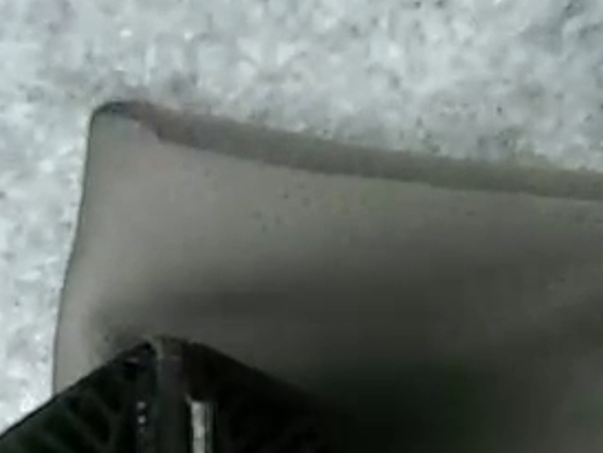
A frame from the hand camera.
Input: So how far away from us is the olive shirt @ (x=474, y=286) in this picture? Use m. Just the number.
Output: 0.139
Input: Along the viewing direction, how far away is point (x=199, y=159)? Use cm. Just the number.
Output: 13.6
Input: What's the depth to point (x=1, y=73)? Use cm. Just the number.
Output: 13.2
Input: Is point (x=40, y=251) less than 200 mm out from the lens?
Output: yes
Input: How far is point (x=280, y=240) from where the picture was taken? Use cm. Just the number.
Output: 13.6
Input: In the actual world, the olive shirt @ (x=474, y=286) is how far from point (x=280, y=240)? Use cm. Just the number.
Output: 2.7
